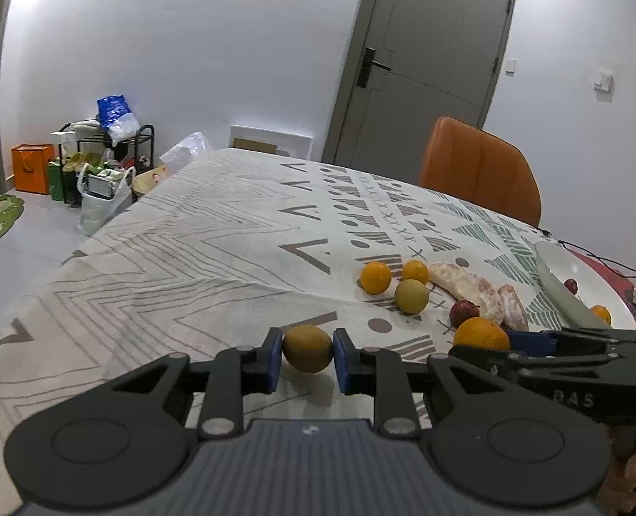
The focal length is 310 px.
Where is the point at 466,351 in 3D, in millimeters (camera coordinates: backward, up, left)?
(-165, -55, -90)

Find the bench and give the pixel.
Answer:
[196,250]

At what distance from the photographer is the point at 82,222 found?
1308 millimetres

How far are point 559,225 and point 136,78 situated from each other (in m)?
2.257

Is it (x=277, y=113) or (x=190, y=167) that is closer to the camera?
(x=190, y=167)

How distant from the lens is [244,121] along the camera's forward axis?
1.552 meters

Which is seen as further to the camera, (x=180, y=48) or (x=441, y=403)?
(x=180, y=48)

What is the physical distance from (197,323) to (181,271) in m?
0.052

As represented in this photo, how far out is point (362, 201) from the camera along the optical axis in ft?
1.334

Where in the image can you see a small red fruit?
(570, 285)

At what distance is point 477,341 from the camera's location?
17.6 cm

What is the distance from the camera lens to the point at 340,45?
1.344 m

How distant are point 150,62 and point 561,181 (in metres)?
2.141

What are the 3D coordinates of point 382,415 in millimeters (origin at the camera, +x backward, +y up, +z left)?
(-64, -36, -15)

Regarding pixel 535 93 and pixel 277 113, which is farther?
pixel 277 113

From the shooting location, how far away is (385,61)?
4.562 feet

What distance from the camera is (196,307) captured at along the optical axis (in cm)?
18.3

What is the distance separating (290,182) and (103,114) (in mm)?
1550

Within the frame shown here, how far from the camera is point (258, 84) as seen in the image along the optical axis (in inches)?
57.00
